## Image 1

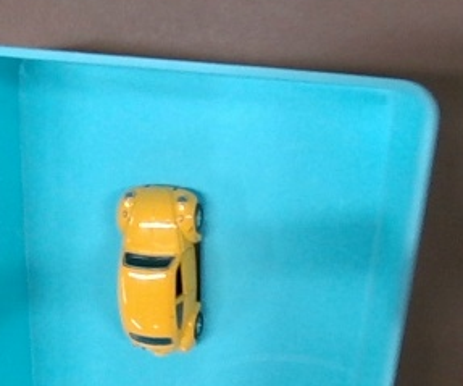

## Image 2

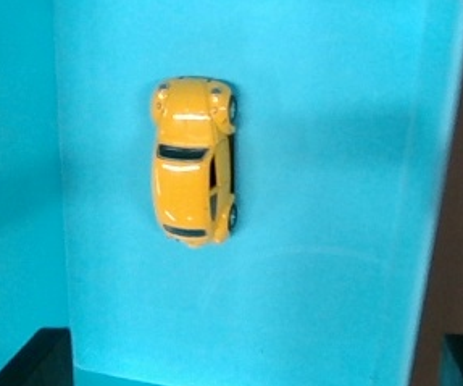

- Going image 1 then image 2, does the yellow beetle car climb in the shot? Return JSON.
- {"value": "yes"}
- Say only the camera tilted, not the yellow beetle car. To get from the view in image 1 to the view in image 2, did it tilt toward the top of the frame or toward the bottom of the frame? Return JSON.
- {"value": "toward the bottom of the frame"}
